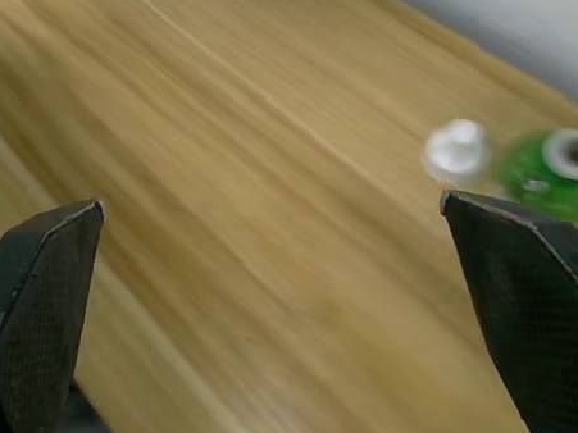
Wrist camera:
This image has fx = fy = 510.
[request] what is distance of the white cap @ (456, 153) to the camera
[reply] 9.8 inches.
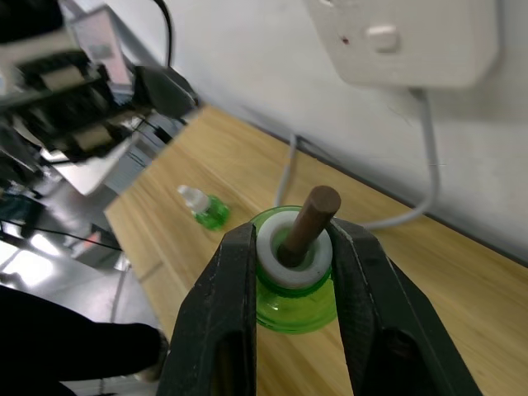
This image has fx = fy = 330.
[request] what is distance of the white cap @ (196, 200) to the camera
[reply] 16.6 inches.
